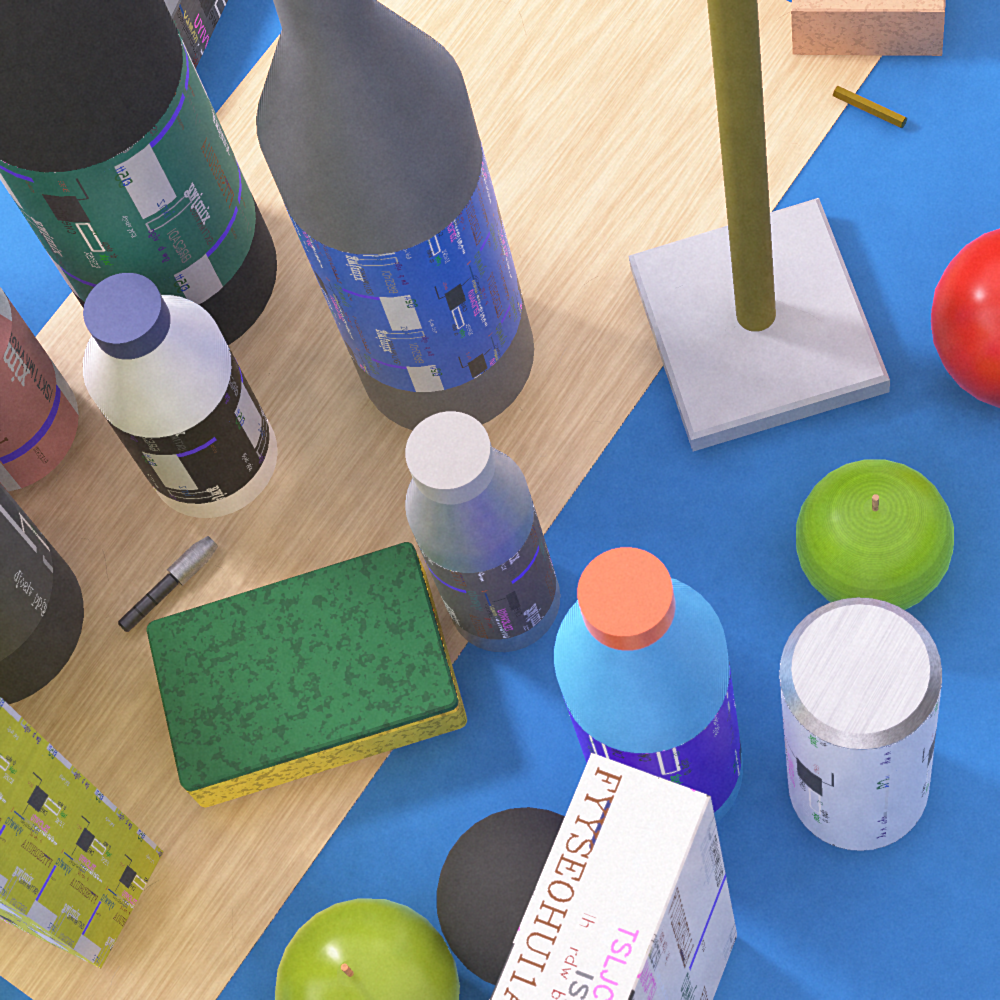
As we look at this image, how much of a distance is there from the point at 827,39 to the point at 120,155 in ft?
1.079

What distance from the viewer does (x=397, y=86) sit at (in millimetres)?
747

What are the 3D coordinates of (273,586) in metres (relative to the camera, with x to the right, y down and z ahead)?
(-0.090, 0.035, 0.887)

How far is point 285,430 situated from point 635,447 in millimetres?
150

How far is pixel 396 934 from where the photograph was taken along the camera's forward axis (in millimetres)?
795

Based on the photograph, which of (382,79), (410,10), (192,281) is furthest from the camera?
(410,10)

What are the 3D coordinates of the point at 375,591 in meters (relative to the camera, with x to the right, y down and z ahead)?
(-0.049, 0.036, 0.880)

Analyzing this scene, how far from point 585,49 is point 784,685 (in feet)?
1.260

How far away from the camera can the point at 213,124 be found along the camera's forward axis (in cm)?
88.4

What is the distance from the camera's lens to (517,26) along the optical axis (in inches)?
40.03

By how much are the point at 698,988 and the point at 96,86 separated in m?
0.384

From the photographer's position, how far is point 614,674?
0.718 metres

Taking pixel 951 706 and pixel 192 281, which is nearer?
pixel 951 706

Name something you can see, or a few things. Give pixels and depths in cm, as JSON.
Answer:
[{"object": "bottle", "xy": [650, 676], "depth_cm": 71.7}]

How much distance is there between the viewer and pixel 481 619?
2.822ft

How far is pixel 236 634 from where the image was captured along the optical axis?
881 millimetres

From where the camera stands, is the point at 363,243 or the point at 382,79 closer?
the point at 382,79

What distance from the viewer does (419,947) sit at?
2.612ft
